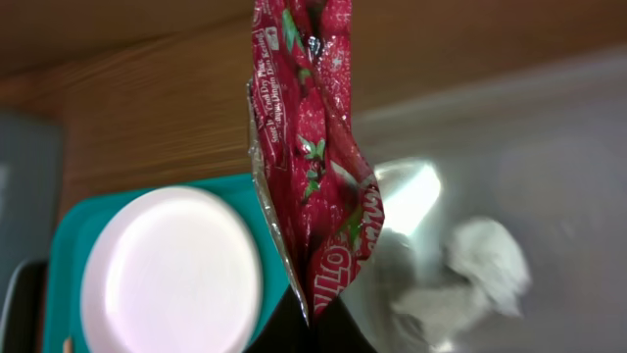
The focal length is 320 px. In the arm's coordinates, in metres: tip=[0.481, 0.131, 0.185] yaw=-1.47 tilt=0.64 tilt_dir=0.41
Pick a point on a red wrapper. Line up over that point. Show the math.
Red wrapper: at (320, 180)
Going straight down, the gripper lands at: (359, 254)
Offset right in the picture ≈ 0.003 m
Offset up in the picture ≈ 0.034 m
Picture right, in the arm's axes = (cos(yaw), sin(yaw)) = (cos(-1.47), sin(-1.47)) = (0.101, -0.995)
Picture up, in the arm's axes = (-sin(yaw), cos(yaw)) = (0.995, 0.101)
Move = offset right * picture right + offset up * picture up = 0.003 * (0.101, -0.995) + 0.034 * (0.995, 0.101) = (0.034, 0.000) m
New position = tip + move = (0.481, 0.131) + (0.034, 0.000) = (0.515, 0.131) m
Length of the move = sqrt(0.034^2 + 0.000^2) = 0.034 m
Lined up to begin with (within 0.02 m)? 0.034 >= 0.02, so no
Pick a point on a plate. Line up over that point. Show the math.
Plate: at (170, 288)
Going straight down, the gripper lands at: (359, 254)
Offset right in the picture ≈ -0.180 m
Offset up in the picture ≈ -0.036 m
Picture right, in the arm's axes = (cos(yaw), sin(yaw)) = (cos(-1.47), sin(-1.47)) = (0.101, -0.995)
Picture up, in the arm's axes = (-sin(yaw), cos(yaw)) = (0.995, 0.101)
Move = offset right * picture right + offset up * picture up = -0.180 * (0.101, -0.995) + (-0.036) * (0.995, 0.101) = (-0.054, 0.175) m
New position = tip + move = (0.481, 0.131) + (-0.054, 0.175) = (0.427, 0.306) m
Length of the move = sqrt((-0.054)^2 + 0.175^2) = 0.183 m
Lined up to begin with (within 0.02 m)? 0.183 >= 0.02, so no
